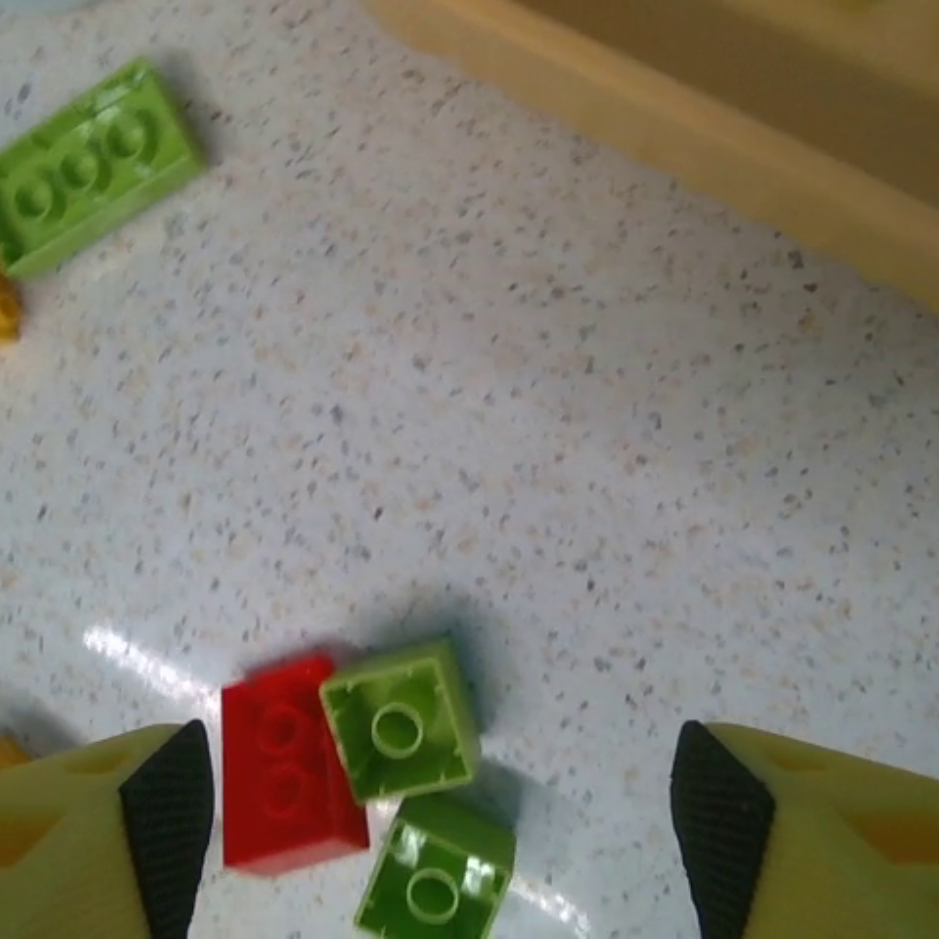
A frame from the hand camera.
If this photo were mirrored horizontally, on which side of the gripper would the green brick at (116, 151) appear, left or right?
right

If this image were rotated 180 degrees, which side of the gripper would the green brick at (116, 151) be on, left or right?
right

